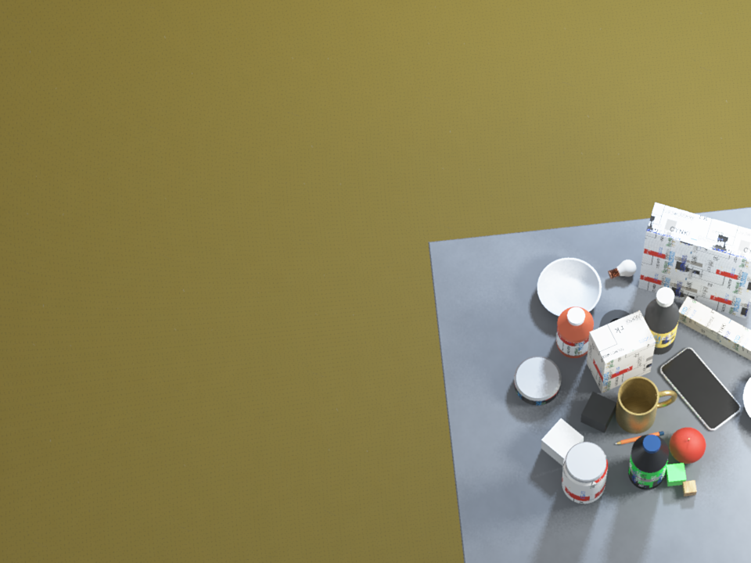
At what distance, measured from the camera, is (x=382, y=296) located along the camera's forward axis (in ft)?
17.741

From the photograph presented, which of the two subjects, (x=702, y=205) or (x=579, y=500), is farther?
(x=702, y=205)

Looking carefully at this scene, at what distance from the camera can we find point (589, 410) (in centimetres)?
440.8

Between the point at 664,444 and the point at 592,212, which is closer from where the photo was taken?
the point at 664,444

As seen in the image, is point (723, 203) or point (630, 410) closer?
point (630, 410)

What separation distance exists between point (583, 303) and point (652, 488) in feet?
1.211

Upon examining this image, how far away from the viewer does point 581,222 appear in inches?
214.36

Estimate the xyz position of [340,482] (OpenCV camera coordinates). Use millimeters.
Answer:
(-74, 426, 5266)

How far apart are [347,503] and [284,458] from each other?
0.554ft

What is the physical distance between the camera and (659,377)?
14.673 feet

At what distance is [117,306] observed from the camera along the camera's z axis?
543.0cm

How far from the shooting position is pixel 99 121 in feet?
18.333

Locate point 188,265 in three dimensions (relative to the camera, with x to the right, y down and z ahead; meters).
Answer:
(-0.412, -0.035, 5.456)

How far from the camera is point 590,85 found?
555.9 centimetres

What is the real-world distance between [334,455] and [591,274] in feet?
3.218

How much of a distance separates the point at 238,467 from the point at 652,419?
1196 millimetres

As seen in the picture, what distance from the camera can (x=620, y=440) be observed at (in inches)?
174.36

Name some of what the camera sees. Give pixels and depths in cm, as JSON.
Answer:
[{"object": "mug", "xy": [640, 404], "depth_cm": 445.2}, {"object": "bottle", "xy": [574, 331], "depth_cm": 439.0}]
